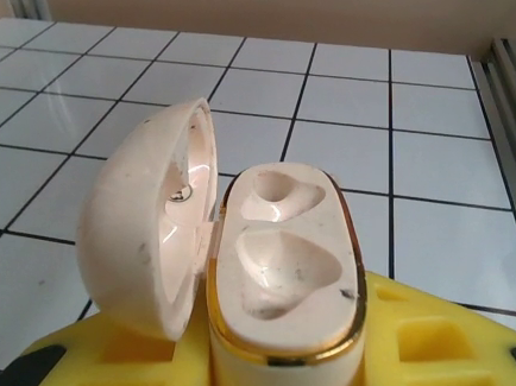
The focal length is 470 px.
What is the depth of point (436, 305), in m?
0.074
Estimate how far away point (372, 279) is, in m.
0.082
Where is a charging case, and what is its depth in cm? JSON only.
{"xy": [278, 260], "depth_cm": 7.4}
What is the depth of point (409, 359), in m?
0.071
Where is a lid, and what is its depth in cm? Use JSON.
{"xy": [143, 233], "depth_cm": 5.7}
